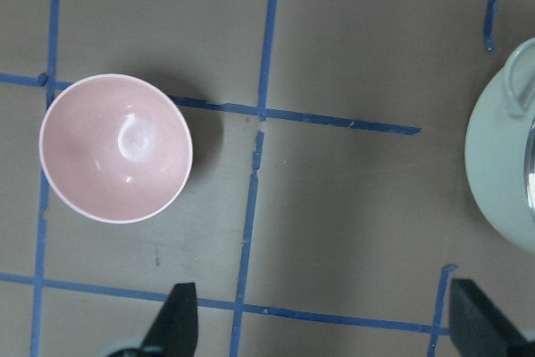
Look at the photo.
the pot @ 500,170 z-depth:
422 millimeters
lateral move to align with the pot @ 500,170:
205 millimeters to the right
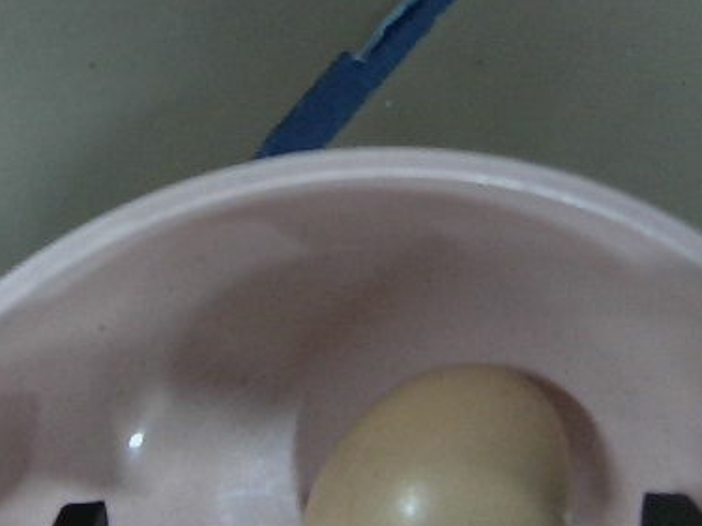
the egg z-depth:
149 millimeters
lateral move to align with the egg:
11 millimeters to the right
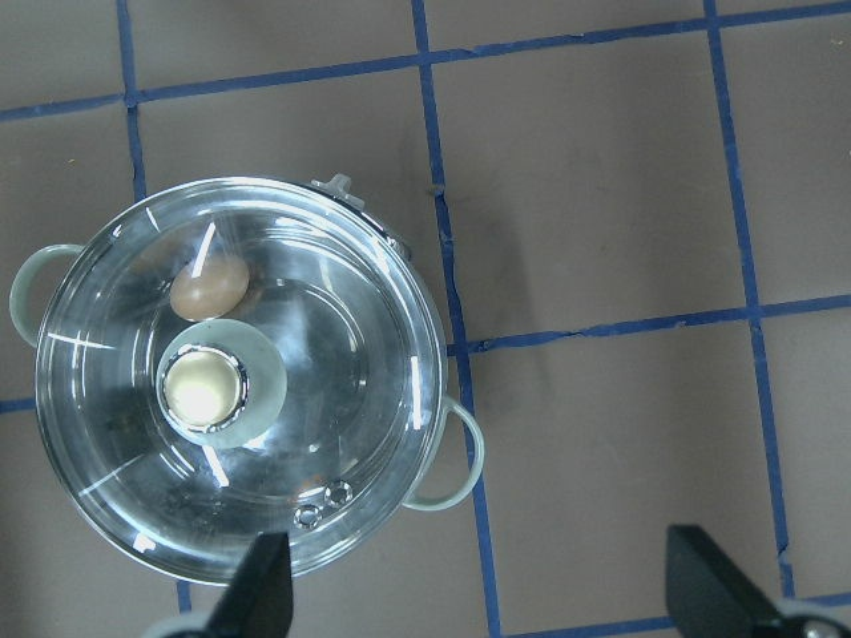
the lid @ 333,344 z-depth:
446 millimeters
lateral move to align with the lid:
82 millimeters to the left
